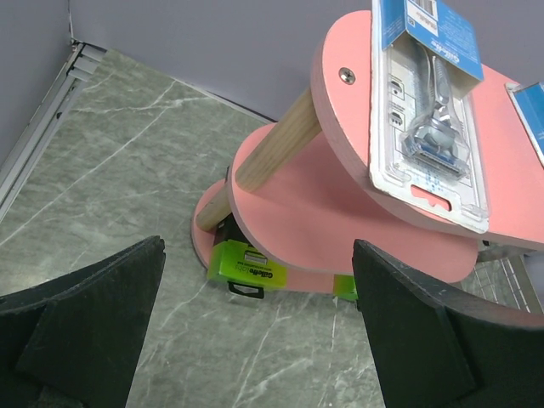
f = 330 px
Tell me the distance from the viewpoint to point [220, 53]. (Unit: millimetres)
536

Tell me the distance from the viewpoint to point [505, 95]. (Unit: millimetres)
318

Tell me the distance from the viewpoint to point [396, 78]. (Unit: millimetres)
237

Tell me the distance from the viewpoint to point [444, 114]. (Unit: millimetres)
223

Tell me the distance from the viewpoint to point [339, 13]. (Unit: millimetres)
449

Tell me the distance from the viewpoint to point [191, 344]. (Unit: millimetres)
457

